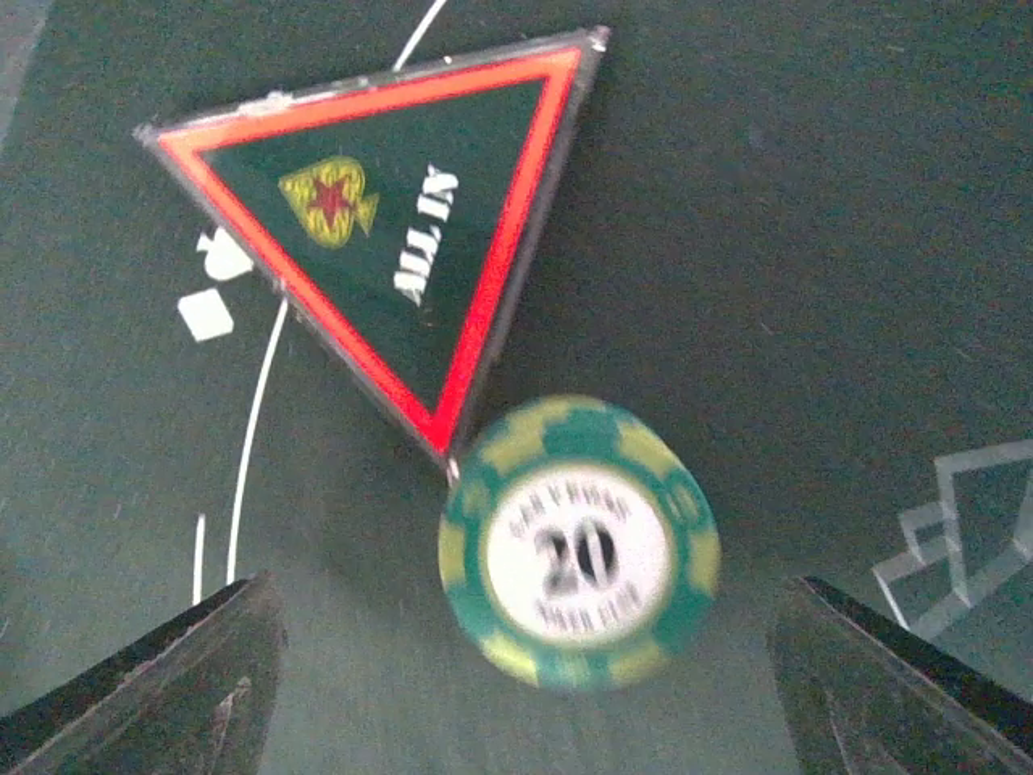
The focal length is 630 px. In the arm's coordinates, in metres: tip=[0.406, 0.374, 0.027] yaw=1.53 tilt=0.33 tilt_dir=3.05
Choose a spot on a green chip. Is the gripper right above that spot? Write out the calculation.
Green chip: pixel (578, 548)
Where the gripper would land: (528, 609)
Gap right in the image ≈ 0.008 m
Gap up in the image ≈ 0.011 m
Image right, in the arm's axes = (cos(yaw), sin(yaw)) = (cos(1.53), sin(1.53)) = (0.041, 0.999)
Image up, in the arm's axes = (-sin(yaw), cos(yaw)) = (-0.999, 0.041)
Move = gap right × image right + gap up × image up = 0.008 × (0.041, 0.999) + 0.011 × (-0.999, 0.041) = (-0.011, 0.008) m
Goal = tip + move = (0.406, 0.374) + (-0.011, 0.008) = (0.395, 0.382) m
Length of the move = √((-0.011)² + 0.008²) = 0.014 m
Lined up (within 0.02 m)? 0.014 < 0.02, so yes
